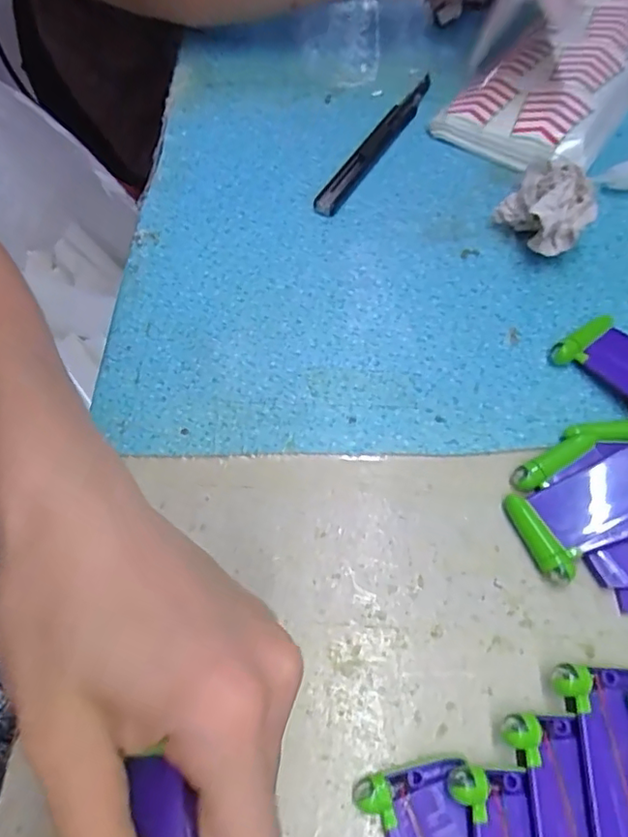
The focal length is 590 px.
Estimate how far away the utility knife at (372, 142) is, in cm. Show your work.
Opposite edges: (430, 77), (318, 214)
Physical size parallel to the image plane ≈ 12.2 cm
Size in the image = sqrt((430 - 318)^2 + (214 - 77)^2) = 177 px
Depth = focal length * physical size / size in the image = 590 * 12.2 / 177 = 40.7 cm
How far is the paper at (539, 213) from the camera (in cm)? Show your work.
Opposite edges: (583, 171), (526, 244)
Physical size parallel to the image plane ≈ 5.3 cm
Size in the image = sqrt((583 - 526)^2 + (244 - 171)^2) = 93 px
Depth = focal length * physical size / size in the image = 590 * 5.3 / 93 = 33.6 cm
